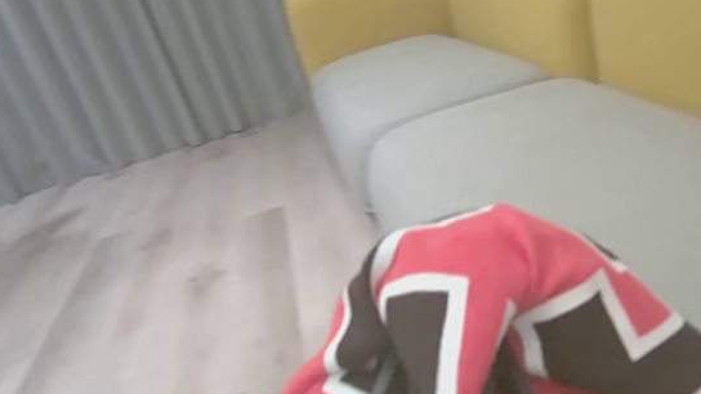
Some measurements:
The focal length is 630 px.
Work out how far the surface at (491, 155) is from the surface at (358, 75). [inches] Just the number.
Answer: 42.6
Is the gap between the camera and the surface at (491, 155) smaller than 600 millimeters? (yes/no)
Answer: No.
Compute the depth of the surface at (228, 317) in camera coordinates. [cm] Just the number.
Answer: 164.1
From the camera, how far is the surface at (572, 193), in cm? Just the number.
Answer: 86.4
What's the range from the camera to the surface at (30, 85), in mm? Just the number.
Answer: 3431
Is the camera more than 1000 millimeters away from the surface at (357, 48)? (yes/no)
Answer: Yes.
